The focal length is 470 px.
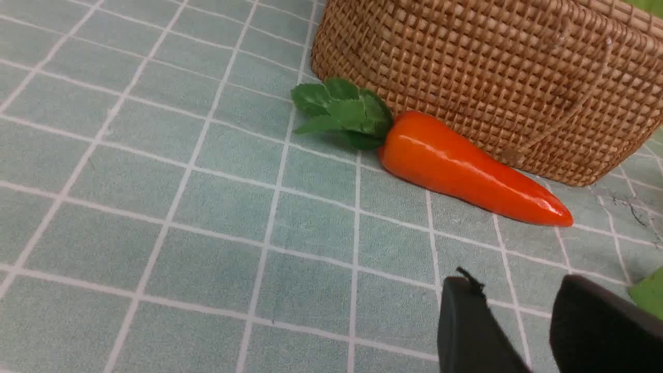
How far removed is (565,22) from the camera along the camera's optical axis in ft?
0.895

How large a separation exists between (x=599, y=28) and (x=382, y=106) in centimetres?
13.4

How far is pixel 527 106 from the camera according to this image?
1.031ft

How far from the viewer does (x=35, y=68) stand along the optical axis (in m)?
0.261

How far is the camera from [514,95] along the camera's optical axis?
0.308 m

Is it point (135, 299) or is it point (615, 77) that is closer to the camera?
point (135, 299)

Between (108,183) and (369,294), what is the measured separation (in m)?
0.139

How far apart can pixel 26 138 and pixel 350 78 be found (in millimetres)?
193

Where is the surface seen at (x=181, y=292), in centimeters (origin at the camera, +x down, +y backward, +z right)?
(4.4, -20.3, -6.6)

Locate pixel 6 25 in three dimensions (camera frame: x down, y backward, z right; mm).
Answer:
(-99, -277, -195)

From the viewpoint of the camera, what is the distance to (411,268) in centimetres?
25.4

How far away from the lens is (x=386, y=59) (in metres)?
0.302

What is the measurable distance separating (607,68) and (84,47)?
32.0cm

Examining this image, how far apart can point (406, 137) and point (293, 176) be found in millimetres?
72

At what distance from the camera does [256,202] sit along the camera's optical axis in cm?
24.8

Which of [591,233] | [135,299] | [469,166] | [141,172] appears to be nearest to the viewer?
[135,299]

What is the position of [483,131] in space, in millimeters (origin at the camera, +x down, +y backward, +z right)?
(-43, -332, 105)

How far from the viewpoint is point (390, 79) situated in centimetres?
31.0

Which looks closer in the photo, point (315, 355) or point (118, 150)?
point (315, 355)

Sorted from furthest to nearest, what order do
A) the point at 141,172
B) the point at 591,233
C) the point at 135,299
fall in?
1. the point at 591,233
2. the point at 141,172
3. the point at 135,299

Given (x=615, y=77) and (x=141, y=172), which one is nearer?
(x=141, y=172)

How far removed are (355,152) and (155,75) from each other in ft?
0.435

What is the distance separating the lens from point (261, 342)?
0.200 m
